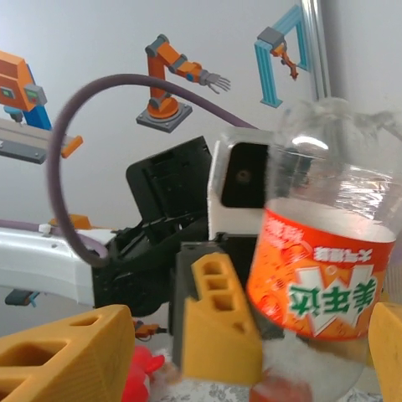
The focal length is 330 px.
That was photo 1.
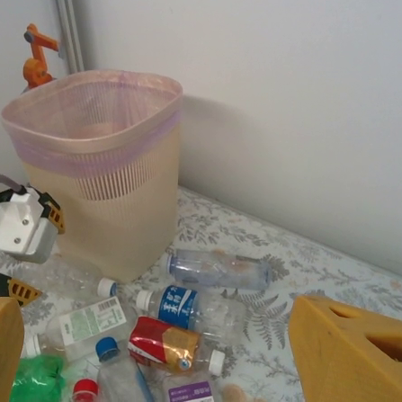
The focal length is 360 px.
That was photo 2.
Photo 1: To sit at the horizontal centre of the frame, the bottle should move left.
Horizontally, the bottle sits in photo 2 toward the left.
